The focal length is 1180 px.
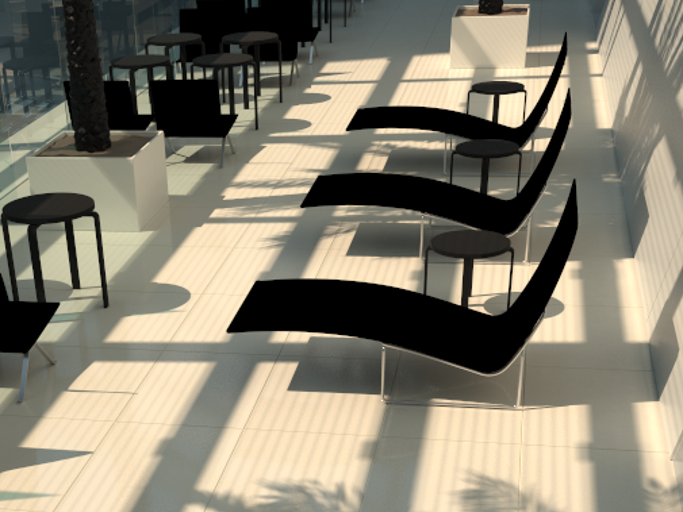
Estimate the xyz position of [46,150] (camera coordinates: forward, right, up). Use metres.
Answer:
(11.19, -2.69, 0.95)

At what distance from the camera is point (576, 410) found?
7328mm

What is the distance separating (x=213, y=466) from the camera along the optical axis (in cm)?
666

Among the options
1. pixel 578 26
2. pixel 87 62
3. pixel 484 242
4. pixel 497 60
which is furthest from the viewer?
pixel 578 26

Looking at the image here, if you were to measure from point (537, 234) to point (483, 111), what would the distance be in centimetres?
467

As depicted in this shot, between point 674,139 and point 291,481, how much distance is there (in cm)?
481

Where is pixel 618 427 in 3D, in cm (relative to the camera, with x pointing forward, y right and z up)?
(710, 163, -100)

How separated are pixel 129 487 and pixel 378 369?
2131mm

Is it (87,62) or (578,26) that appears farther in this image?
(578,26)

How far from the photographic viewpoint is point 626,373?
7832mm

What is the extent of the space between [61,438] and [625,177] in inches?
262

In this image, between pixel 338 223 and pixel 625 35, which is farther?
pixel 625 35

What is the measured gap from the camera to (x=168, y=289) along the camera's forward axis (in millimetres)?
9462

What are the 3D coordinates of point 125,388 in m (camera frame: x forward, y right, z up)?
(7.70, -1.41, -0.83)

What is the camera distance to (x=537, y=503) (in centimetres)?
626

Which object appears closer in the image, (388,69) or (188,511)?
(188,511)

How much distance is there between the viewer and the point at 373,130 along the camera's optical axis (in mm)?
14291

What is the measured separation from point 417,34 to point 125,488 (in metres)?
14.7

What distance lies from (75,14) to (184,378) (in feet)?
14.0

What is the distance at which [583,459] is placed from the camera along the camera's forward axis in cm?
672

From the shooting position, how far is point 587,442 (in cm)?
692

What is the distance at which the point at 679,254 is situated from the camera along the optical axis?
8.25m

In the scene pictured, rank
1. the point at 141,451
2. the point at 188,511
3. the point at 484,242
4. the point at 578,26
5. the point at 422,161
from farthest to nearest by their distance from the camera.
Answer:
the point at 578,26 > the point at 422,161 > the point at 484,242 > the point at 141,451 > the point at 188,511
